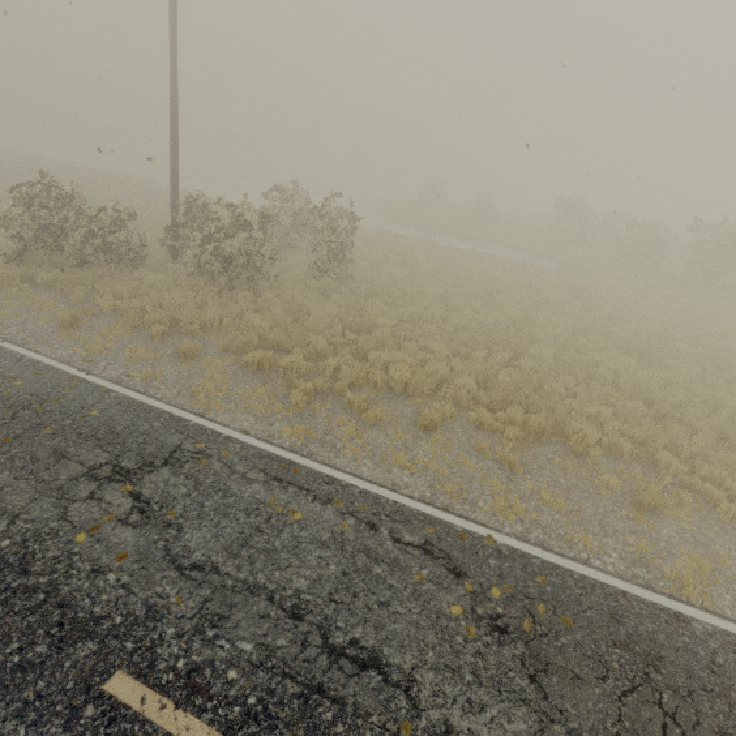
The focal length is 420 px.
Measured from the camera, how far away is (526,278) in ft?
62.4

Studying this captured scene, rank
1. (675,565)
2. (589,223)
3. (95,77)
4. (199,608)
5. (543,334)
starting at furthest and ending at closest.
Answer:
(95,77) → (589,223) → (543,334) → (675,565) → (199,608)

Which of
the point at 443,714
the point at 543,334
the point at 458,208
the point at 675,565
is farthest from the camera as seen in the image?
the point at 458,208

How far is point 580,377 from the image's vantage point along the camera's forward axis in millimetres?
10696

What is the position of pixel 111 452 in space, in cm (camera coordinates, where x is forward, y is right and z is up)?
(670, -403, -134)

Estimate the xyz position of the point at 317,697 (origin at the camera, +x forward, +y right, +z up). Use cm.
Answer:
(396, -48, -319)

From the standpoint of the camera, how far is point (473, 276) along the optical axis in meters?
19.0

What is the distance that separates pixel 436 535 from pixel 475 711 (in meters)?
2.16

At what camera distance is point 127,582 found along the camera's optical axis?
4.81 metres

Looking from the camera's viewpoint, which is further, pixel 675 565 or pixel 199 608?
pixel 675 565

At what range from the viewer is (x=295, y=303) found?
14.0 m

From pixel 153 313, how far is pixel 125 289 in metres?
2.36

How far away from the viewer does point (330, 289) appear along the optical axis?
14848mm

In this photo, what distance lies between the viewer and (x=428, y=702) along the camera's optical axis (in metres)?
3.99

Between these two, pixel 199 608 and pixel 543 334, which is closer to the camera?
pixel 199 608

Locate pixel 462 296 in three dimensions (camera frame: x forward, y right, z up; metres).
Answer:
(15.82, 3.61, 2.68)

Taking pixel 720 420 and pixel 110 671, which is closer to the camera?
pixel 110 671

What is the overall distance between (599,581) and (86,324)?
40.6 ft

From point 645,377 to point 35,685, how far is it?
1218 cm

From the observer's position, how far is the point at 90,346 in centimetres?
970

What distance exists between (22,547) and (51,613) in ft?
3.66
